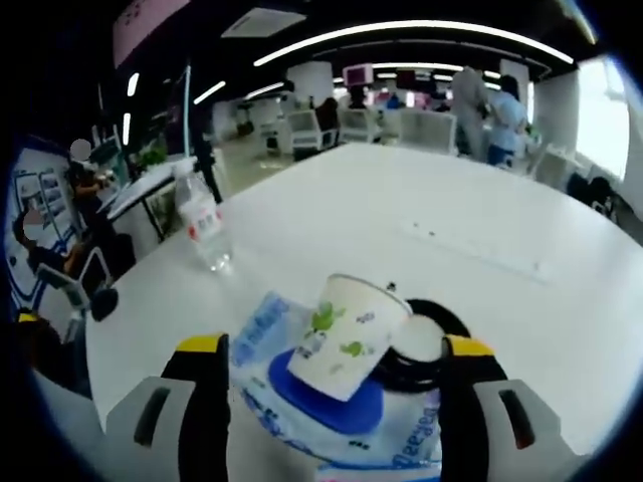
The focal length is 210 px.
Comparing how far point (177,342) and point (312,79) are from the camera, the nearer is point (177,342).
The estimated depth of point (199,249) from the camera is 27.7 centimetres.
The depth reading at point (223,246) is 29.9 centimetres.
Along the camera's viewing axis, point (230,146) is 458.4 centimetres out.
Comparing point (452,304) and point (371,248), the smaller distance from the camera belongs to point (452,304).
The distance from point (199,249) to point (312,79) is 568.1 centimetres.
